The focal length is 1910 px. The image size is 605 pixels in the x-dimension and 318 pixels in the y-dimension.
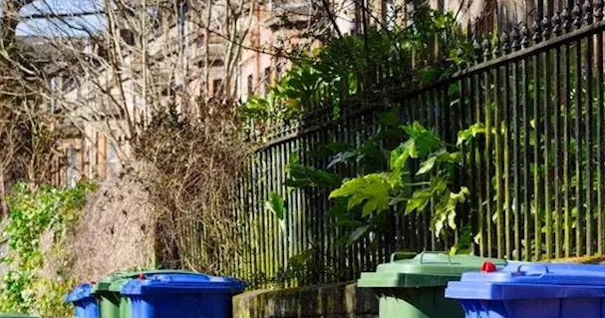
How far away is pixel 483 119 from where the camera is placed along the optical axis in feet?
32.5

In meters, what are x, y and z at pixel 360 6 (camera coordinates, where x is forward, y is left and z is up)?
(15.15, -0.46, 1.21)

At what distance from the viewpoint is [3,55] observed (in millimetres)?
25909

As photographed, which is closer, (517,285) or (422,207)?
(517,285)

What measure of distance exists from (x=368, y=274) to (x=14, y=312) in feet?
41.9

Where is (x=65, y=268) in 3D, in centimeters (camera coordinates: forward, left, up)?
(2107, 263, -121)

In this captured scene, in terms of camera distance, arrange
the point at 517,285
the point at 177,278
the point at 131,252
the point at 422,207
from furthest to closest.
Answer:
the point at 131,252 > the point at 177,278 > the point at 422,207 > the point at 517,285

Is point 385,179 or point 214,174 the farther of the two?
point 214,174

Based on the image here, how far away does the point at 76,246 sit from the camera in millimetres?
20861

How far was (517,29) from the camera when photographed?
938 cm

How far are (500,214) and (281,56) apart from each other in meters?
7.21

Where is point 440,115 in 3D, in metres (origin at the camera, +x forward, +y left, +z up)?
(10.57, -0.76, 0.24)

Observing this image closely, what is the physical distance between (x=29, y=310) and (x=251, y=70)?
23.0m

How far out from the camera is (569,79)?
8.89 m

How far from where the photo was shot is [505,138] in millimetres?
9605

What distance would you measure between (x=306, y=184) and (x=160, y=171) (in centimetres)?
425

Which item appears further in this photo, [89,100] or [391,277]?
[89,100]

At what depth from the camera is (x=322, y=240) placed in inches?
521

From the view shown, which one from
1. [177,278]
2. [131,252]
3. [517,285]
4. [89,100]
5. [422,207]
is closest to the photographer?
[517,285]

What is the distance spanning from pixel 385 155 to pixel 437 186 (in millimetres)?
1287

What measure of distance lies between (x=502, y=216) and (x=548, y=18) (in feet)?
4.08

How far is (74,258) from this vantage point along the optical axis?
823 inches

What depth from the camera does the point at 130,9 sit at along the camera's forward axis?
2308 cm
